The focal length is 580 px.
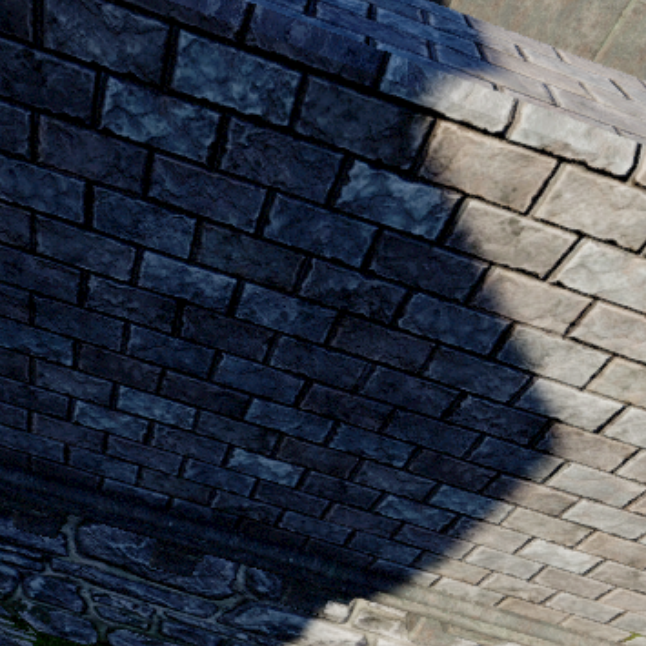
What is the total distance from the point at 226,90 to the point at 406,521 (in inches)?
86.0

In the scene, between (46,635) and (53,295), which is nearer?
(53,295)

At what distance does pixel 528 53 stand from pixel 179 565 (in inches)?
149

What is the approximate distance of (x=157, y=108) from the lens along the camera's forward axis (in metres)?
1.66

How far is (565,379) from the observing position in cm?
222

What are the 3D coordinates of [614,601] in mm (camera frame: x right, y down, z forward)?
(1497, 1446, 3194)

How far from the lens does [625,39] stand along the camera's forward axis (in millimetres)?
5096

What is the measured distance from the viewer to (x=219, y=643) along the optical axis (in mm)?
5386

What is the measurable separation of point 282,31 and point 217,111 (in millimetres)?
287

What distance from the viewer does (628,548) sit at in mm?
2873

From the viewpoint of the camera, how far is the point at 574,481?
2592 mm

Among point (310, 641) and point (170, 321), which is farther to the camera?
point (310, 641)

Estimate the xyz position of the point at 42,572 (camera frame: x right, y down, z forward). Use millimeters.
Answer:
(-2416, 2136, 4838)

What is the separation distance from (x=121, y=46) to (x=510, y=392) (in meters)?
1.78

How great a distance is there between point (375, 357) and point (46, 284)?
4.20 ft

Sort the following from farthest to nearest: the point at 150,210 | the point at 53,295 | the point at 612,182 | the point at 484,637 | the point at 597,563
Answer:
1. the point at 484,637
2. the point at 597,563
3. the point at 53,295
4. the point at 150,210
5. the point at 612,182

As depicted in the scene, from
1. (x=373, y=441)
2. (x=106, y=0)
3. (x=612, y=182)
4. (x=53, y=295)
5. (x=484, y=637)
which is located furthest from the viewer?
(x=484, y=637)

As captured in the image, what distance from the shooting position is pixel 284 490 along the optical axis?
2.84m

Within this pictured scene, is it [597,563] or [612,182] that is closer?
[612,182]

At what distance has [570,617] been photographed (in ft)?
11.0

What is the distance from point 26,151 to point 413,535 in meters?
2.45

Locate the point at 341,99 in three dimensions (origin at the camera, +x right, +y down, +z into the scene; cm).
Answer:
(4, -62, 161)

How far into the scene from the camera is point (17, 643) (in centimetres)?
600
